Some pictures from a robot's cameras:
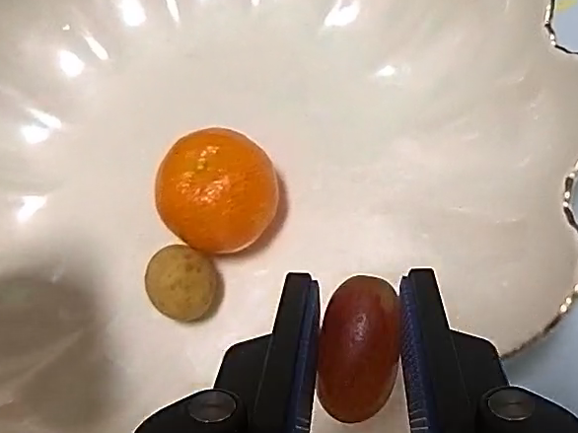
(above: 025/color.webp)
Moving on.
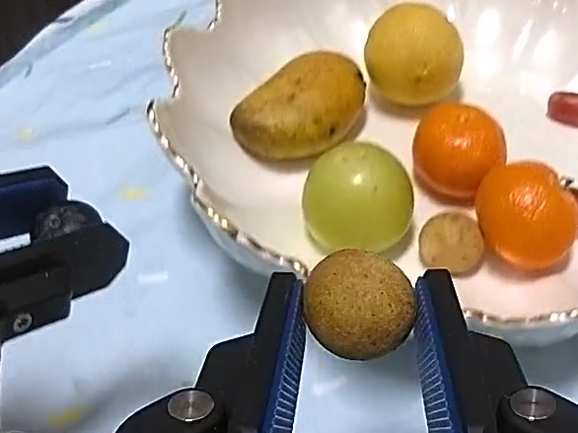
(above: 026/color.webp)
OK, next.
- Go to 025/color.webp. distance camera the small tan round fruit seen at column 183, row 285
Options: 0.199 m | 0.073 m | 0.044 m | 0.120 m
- 0.199 m
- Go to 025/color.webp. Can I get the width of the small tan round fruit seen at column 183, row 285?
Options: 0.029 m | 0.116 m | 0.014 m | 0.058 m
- 0.029 m
